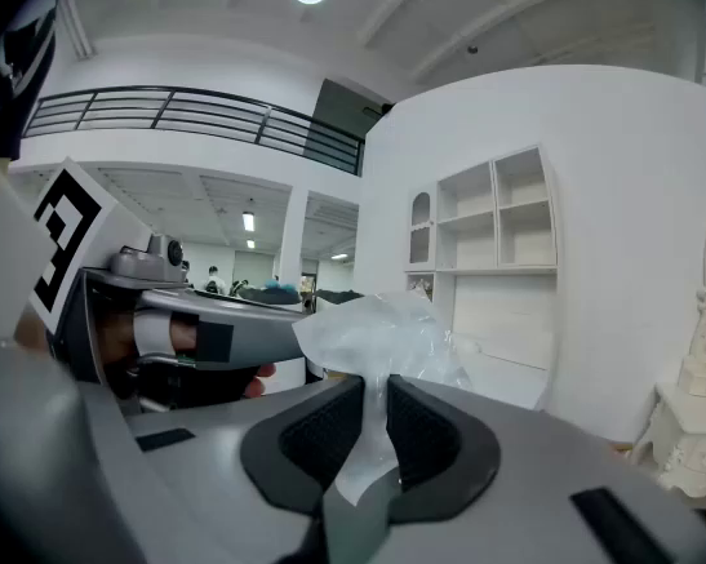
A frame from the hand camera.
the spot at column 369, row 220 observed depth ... 2.4 metres
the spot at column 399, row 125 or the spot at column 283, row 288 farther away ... The spot at column 399, row 125
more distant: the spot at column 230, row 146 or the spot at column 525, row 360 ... The spot at column 230, row 146
